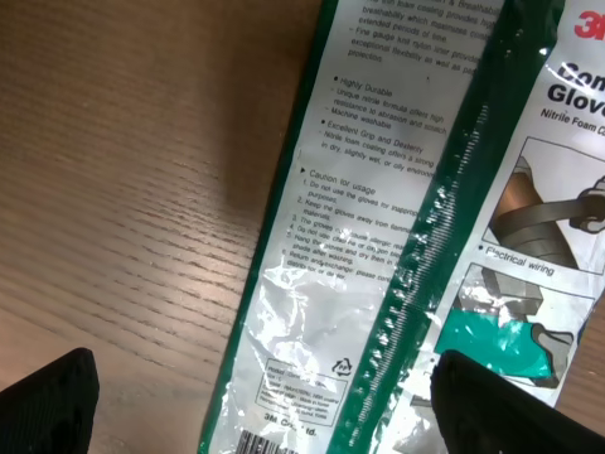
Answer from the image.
How far is the package at (466, 189) laterally from where the fingertips are, in centimetres? Round it. Tell me briefly. 7 centimeters right, more or less.
After a 10 centimeters push forward along its pointing axis, is the end effector still shy of the package at (466, 189)? Return a boolean. false
Do the fingers need to come up or go down in the wrist cam's view to aim at the package at (466, 189)? Answer in a sentence. Nudge it up.
